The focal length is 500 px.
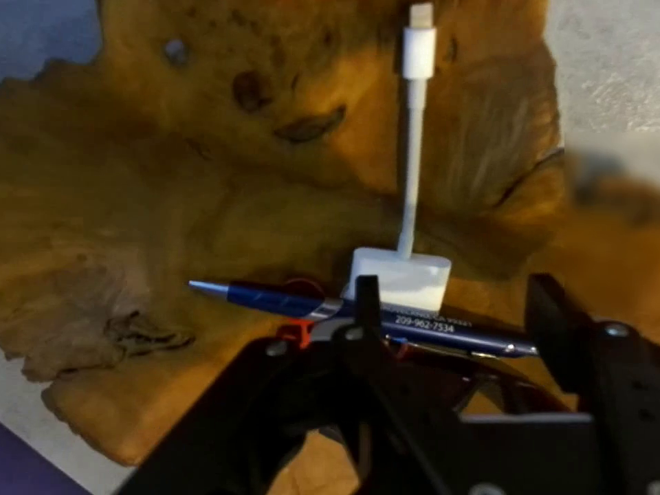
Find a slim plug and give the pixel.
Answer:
(419, 53)

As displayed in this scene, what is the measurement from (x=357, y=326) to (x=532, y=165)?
0.079 meters

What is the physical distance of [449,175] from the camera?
0.169 m

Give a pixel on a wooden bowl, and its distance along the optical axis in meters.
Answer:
(56, 206), 0.182 meters

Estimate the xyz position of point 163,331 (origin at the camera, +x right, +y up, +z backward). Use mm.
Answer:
(-63, -32, -196)

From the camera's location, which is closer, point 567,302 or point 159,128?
point 567,302

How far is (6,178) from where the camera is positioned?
17.4 centimetres

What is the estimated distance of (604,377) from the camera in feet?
0.314

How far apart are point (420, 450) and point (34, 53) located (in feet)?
0.700

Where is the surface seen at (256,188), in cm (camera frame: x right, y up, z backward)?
(-2.6, 2.2, -18.5)

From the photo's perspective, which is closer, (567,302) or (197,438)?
(197,438)

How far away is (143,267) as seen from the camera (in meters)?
0.190

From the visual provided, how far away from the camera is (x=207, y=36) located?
0.153 m

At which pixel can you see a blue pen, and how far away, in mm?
(427, 327), 175 mm

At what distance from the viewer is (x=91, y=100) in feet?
0.550

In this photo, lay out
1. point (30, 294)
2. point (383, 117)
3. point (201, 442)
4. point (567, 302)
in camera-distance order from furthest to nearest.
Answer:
point (30, 294) > point (383, 117) > point (567, 302) > point (201, 442)

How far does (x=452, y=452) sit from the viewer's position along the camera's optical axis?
0.248 feet

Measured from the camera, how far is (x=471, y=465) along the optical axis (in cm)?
7.3

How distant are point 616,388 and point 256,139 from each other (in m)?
0.129

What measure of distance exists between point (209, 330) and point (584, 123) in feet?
0.542

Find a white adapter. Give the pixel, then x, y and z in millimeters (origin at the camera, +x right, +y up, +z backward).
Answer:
(399,275), at (25, -10, -179)
